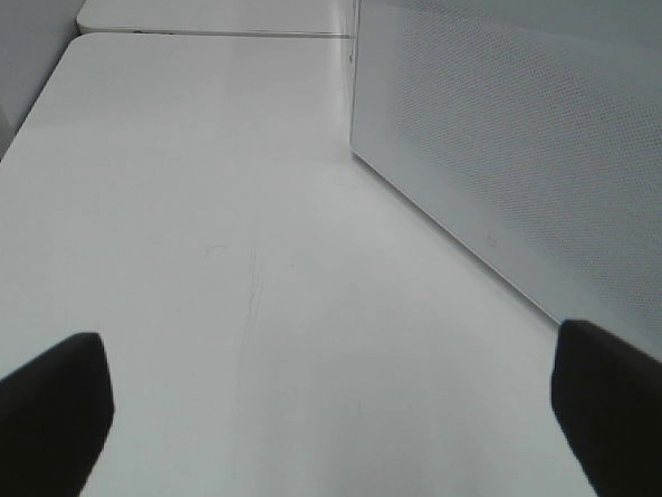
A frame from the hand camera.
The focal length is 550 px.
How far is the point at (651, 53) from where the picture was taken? approximately 27.2 cm
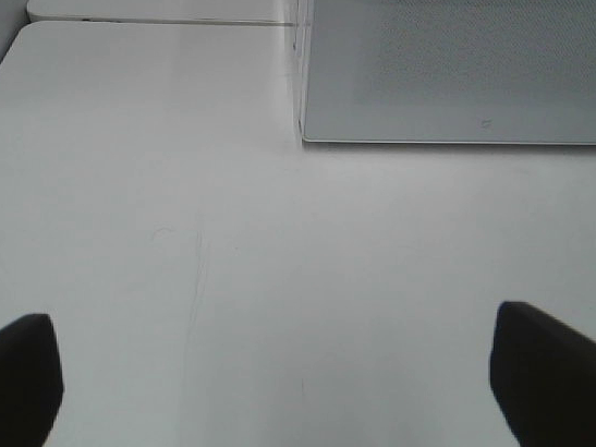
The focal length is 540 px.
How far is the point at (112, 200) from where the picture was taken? approximately 48.1 cm
